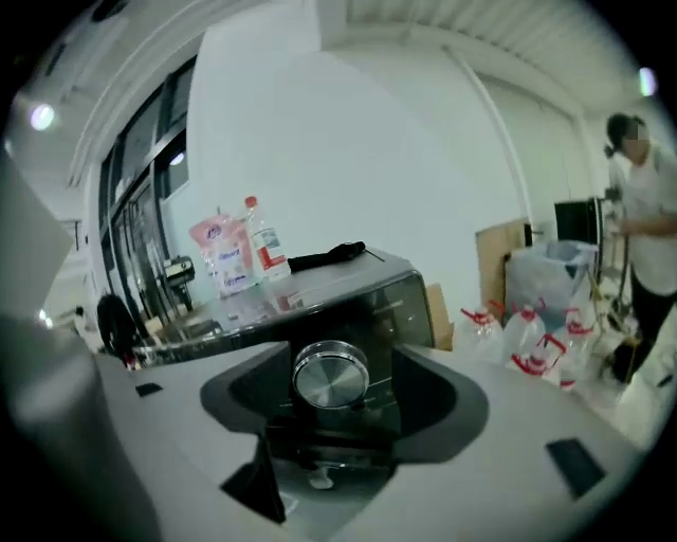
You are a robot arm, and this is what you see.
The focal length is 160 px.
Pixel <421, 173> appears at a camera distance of 76.9 centimeters.
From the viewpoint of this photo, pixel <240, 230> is 41.7 centimeters away.
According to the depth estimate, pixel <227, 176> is 79.6 centimeters from the camera.
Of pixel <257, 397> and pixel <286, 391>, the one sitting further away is pixel <286, 391>.
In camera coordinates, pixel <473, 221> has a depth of 81.2 centimeters.
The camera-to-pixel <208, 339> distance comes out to 12.4 centimeters.
